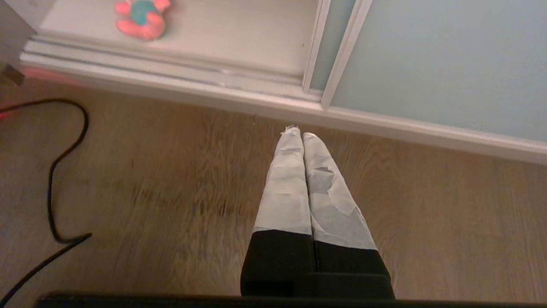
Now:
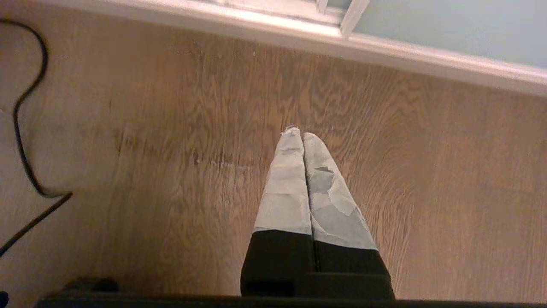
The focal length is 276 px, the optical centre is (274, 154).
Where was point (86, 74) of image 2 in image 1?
[116, 139]
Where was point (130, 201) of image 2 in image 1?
[138, 248]
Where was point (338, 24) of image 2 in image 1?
[319, 100]
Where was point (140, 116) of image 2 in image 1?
[157, 172]
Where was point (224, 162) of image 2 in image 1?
[226, 212]
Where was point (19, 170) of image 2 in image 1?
[43, 219]
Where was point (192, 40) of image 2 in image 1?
[205, 114]
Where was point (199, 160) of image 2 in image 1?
[204, 210]
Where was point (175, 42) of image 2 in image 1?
[191, 116]
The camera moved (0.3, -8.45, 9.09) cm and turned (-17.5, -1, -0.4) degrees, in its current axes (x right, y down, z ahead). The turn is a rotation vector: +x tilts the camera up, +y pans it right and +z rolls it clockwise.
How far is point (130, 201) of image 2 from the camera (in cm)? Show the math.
In image 1: (138, 248)
Lens distortion: small
Without the rotation = (138, 248) rotated by (17.5, 1, 0.4) degrees = (151, 159)
Parallax in y = 159 - 201 = -42 px
Pixels from centre = 159 - 154 = 5 px
Depth = (focal length × move down - pixels from centre × move ahead) / parallax = (276 × (-8.45) - 5 × 9.09) / (-42) = (-2332.2 - 45.45) / (-42) = -2377.65 / (-42) = 56.6 cm
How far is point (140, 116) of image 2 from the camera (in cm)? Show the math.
In image 1: (157, 172)
Lens distortion: small
Without the rotation = (157, 172) rotated by (17.5, 1, 0.4) degrees = (160, 86)
Parallax in y = 86 - 116 = -30 px
Pixels from centre = 86 - 154 = -68 px
Depth = (focal length × move down - pixels from centre × move ahead) / parallax = (276 × (-8.45) - (-68) × 9.09) / (-30) = (-2332.2 - (-618.12)) / (-30) = -1714.08 / (-30) = 57.1 cm
